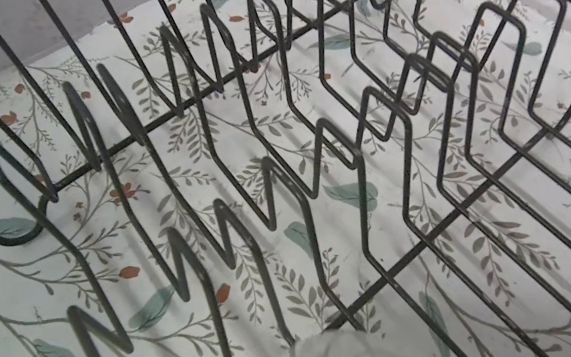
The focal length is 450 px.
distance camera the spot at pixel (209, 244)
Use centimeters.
approx. 24.4 cm

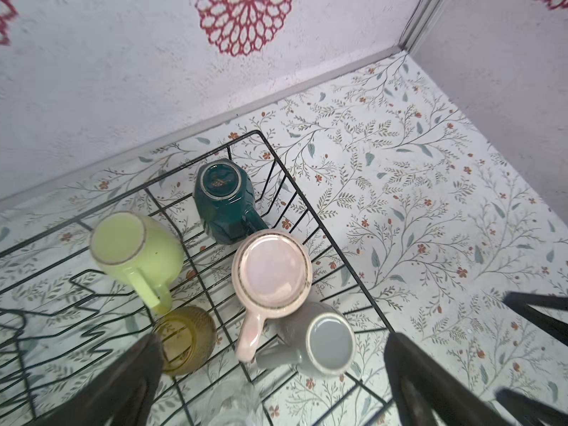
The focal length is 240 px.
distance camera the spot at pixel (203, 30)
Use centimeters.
approx. 36.0 cm

